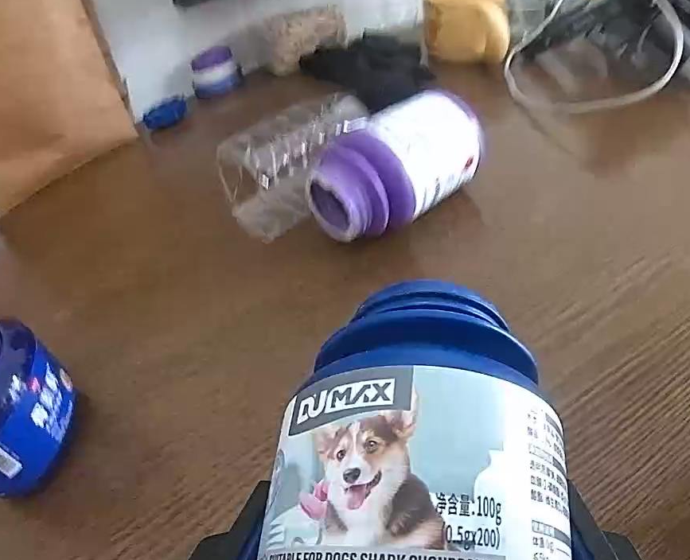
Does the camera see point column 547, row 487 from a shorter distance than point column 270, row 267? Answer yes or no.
yes
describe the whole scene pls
A blue bottle with a corgi on its label is right in front of the camera, with dark gripper parts on either side of it. Behind it on the brown wood-grain table, an open purple and white bottle lies next to a clear plastic container, and another blue container is at the left edge. The back of the table has a black item, a yellow object, a small blue item and a pale cable, with a brown cardboard-like surface at the upper left.
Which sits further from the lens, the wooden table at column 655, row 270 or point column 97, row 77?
point column 97, row 77
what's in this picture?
A wrist-camera view of a brown wooden table with a blue DJMAX dog supplement bottle up close, a purple and white bottle on its side, a clear plastic container and other clutter.
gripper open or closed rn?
It looks open around the blue bottle, with a dark jaw on each side.
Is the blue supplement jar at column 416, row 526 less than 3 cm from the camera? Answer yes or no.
no
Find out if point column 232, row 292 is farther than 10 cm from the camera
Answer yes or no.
yes
